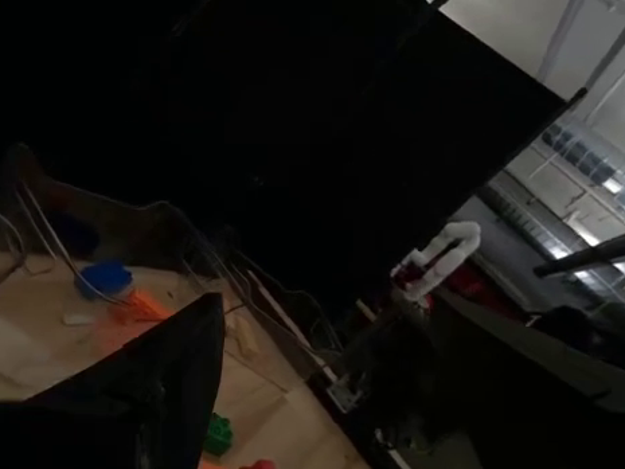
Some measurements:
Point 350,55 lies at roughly 1364 millimetres from the camera.
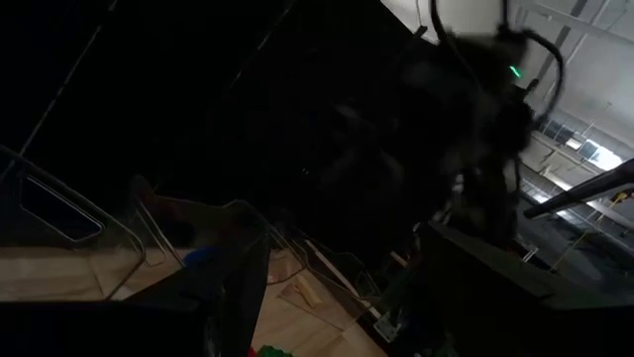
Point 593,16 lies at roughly 2120 millimetres from the camera.
